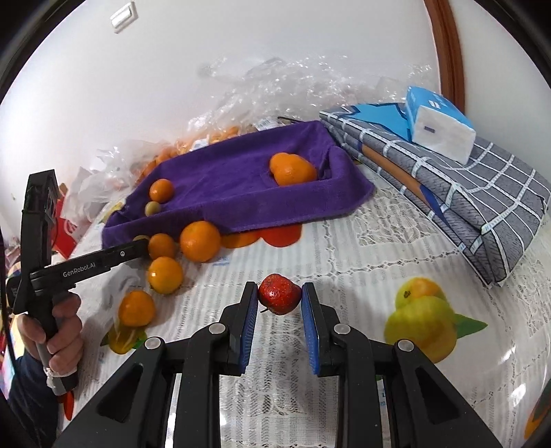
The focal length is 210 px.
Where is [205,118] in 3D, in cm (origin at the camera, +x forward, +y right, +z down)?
(44.4, -18.3, -28.7)

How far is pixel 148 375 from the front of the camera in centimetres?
4.9

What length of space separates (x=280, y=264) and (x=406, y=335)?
0.363 feet

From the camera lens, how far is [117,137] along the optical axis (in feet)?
1.608

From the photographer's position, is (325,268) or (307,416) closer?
(307,416)

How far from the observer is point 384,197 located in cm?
19.7

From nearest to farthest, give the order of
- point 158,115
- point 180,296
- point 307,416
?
point 307,416, point 180,296, point 158,115

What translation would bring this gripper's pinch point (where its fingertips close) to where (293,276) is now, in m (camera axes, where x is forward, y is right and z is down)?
(0.031, 0.010, -0.004)

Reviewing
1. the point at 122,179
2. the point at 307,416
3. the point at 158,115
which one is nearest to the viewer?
the point at 307,416

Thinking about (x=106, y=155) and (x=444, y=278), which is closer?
(x=444, y=278)

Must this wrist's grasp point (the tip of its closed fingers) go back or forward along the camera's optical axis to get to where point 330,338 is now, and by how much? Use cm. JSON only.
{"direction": "back", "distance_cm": 5.2}

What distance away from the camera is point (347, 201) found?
0.182 metres

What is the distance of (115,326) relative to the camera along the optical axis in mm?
156

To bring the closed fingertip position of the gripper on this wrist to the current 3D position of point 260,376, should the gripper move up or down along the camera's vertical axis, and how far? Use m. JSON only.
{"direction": "down", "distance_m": 0.050}

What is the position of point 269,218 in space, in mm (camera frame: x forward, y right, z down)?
(196, -9, -15)

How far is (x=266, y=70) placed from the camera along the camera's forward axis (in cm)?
38.1

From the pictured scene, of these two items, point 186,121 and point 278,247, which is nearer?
point 278,247

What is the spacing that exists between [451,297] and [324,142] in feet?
0.735

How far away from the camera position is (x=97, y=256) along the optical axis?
0.131 metres

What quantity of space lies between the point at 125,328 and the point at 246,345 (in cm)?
16.2

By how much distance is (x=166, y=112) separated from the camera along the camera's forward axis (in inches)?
17.87

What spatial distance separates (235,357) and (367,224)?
0.154m

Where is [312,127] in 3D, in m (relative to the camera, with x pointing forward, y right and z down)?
(0.305, 0.054, -0.170)

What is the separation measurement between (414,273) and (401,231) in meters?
0.045

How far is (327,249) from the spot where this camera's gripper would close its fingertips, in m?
0.062

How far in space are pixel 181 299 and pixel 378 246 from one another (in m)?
0.174

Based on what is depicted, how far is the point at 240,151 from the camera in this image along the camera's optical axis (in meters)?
0.352
